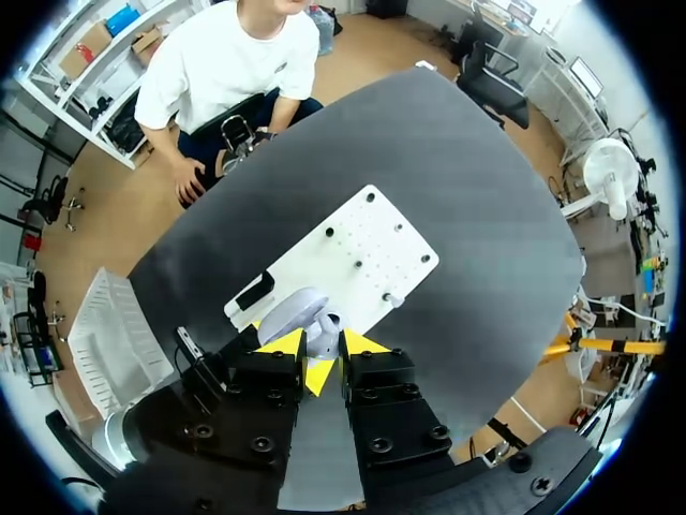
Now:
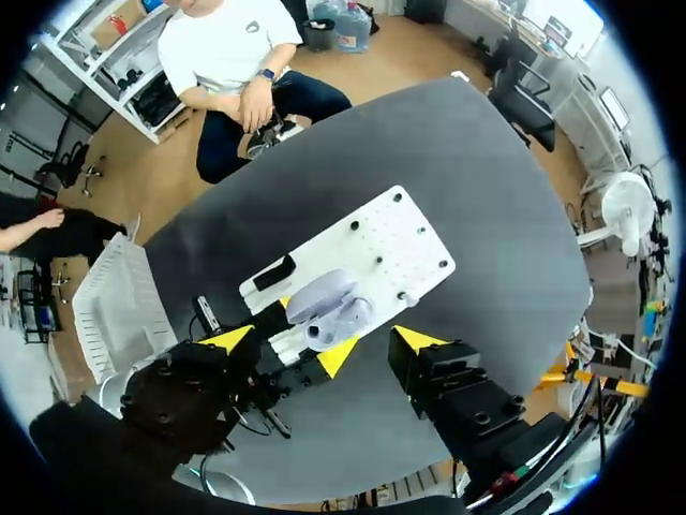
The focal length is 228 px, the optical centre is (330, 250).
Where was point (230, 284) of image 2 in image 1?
[216, 306]
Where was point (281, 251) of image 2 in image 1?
[259, 268]
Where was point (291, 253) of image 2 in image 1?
[268, 269]
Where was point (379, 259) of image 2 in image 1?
[359, 263]
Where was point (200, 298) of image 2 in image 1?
[180, 329]
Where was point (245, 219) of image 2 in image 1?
[221, 239]
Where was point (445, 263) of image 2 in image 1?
[427, 257]
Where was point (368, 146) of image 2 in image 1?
[335, 149]
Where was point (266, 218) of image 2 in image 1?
[241, 236]
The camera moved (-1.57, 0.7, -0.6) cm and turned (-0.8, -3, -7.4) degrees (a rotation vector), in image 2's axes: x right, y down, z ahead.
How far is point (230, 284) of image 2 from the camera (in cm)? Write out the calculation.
In image 1: (216, 306)
Lens distortion: too large to triangulate
Estimated depth ≈ 33.6 cm
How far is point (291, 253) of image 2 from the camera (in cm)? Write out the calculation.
In image 1: (268, 269)
Lens distortion: small
Without the rotation = (268, 269) rotated by (0.8, 3, 7.4) degrees = (279, 258)
Disparity in x = 279 - 291 = -12 px
Pixels from centre = 279 - 330 = -51 px
Depth = (focal length · move right - pixels from centre · move ahead) / disparity = (228 · (-1.57) - (-51) · (-0.6)) / (-12) = (-357.96 - 30.6) / (-12) = -388.56 / (-12) = 32.4 cm
